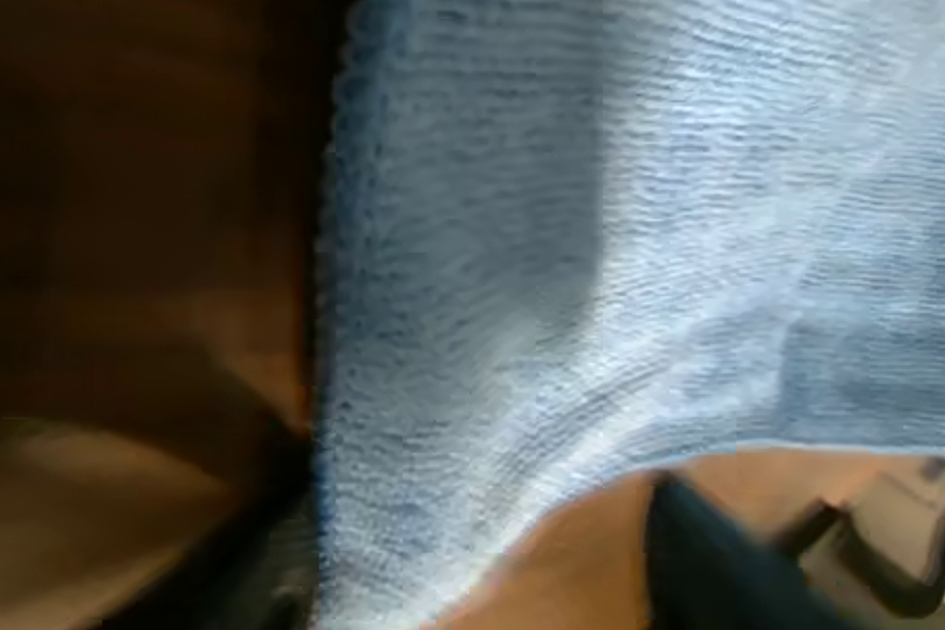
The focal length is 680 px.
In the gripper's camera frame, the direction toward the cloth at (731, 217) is up.
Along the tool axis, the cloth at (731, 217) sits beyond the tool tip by 48 mm.
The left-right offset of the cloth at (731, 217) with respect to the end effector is 49 mm to the right.
